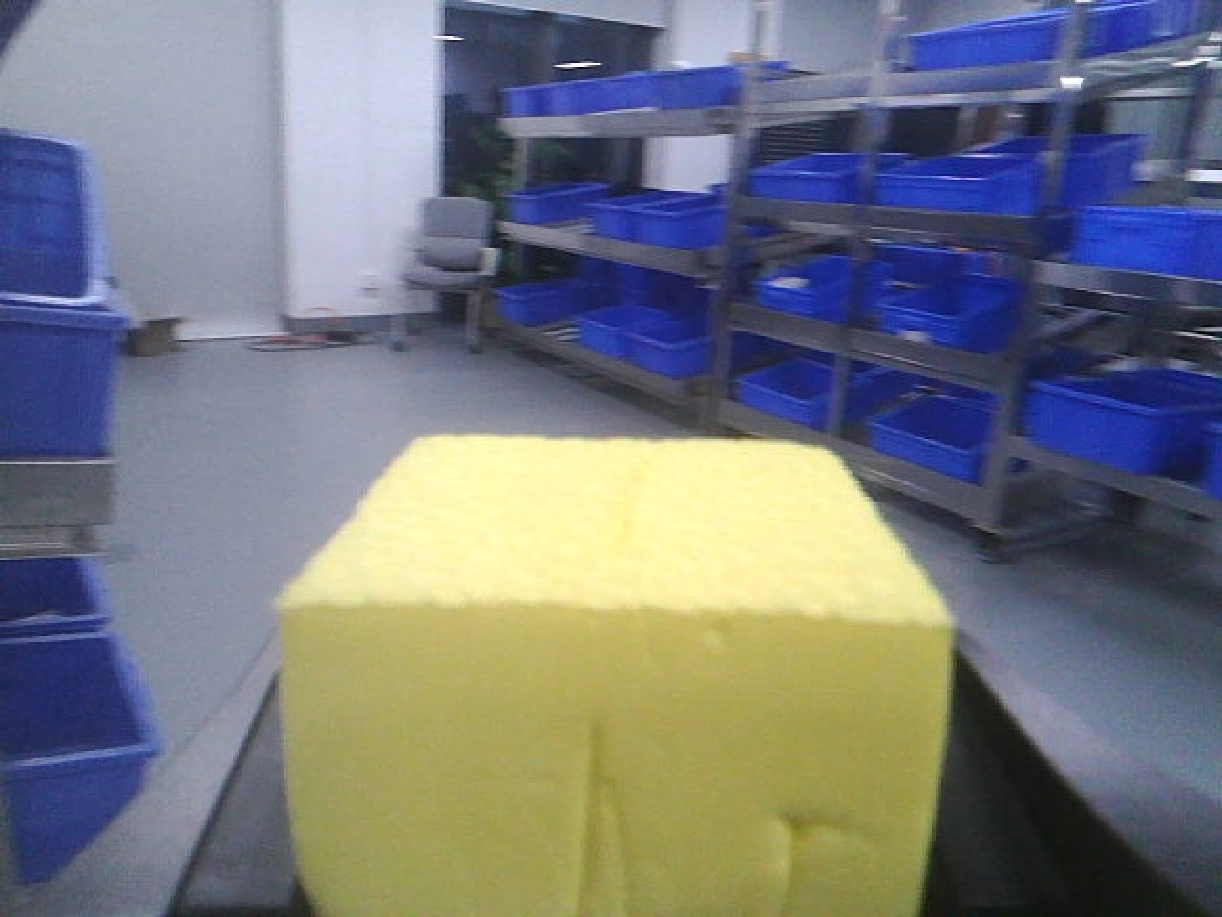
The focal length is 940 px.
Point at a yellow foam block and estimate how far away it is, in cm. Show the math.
Position in the image: (619, 648)
Opposite edges: (281, 675), (949, 675)
Size in pixels = 949 - 281 = 668 px
Physical size ~ 5.2 cm
Distance from the camera = focal length * physical size / size in pixels = 940 * 5.2 / 668 = 7.3 cm
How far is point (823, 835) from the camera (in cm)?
7.6
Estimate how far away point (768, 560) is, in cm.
7.9
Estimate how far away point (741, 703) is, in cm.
7.2
